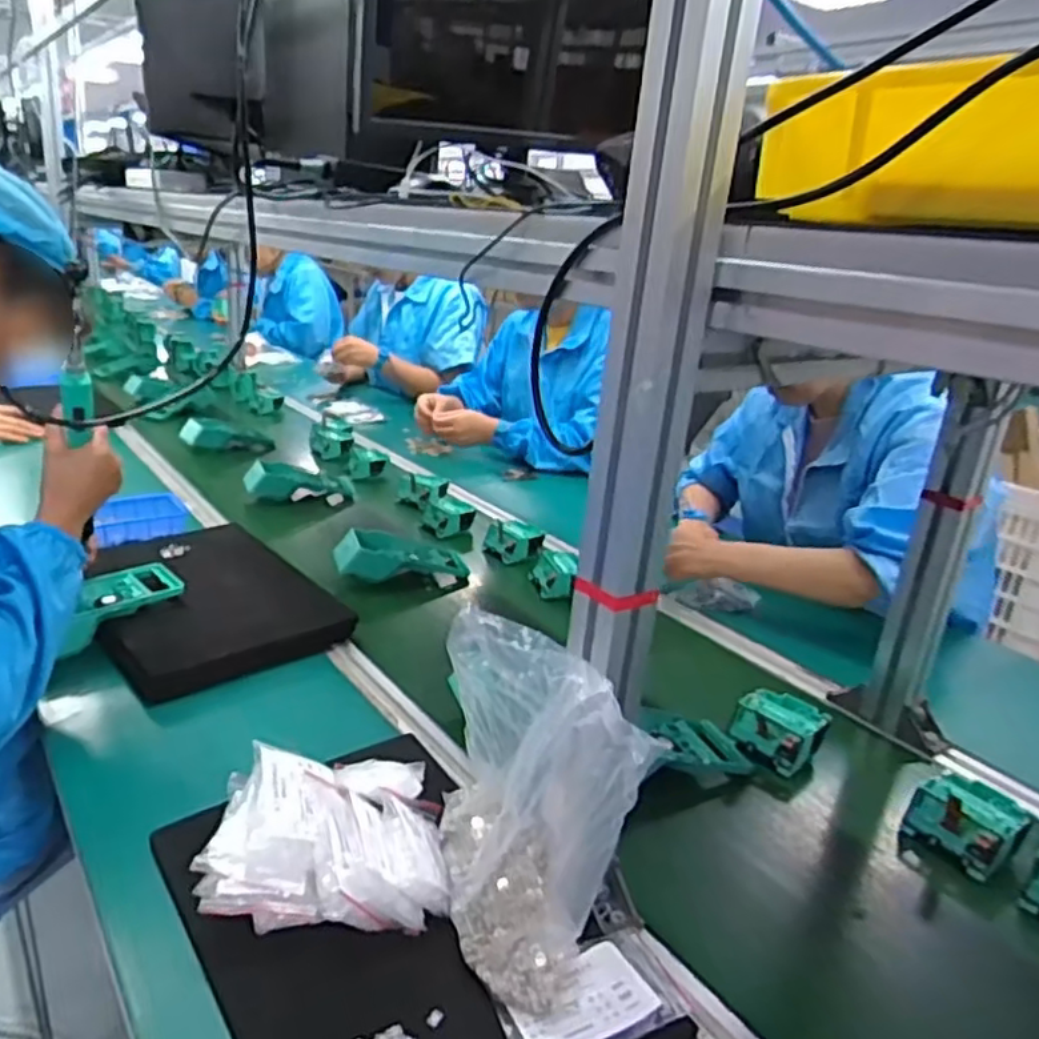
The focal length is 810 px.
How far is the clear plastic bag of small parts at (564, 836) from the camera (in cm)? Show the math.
Opposite edges: (534, 632), (534, 1017)
True size: about 26.2 cm
Size in pixels = 1017 - 632 = 385 px
Depth = focal length * true size / size in pixels = 810 * 26.2 / 385 = 55.1 cm
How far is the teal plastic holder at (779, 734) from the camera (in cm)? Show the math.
Opposite edges: (734, 710), (816, 751)
True size: about 9.2 cm
Size in pixels = sqrt((816 - 734)^2 + (751 - 710)^2) = 92 px
Depth = focal length * true size / size in pixels = 810 * 9.2 / 92 = 81.0 cm
